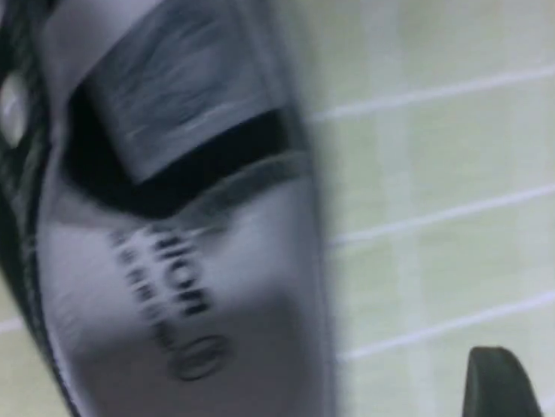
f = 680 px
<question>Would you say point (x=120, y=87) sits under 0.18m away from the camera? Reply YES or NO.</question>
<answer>YES</answer>
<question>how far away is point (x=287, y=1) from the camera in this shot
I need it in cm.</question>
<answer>About 21cm.</answer>
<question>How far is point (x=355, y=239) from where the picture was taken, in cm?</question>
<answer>22cm from the camera.</answer>
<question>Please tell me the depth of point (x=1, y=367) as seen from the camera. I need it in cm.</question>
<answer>Estimated at 21cm.</answer>
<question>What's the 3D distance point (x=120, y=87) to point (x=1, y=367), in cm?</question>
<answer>Approximately 12cm.</answer>
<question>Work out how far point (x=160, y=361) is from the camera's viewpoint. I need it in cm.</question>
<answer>Estimated at 20cm.</answer>
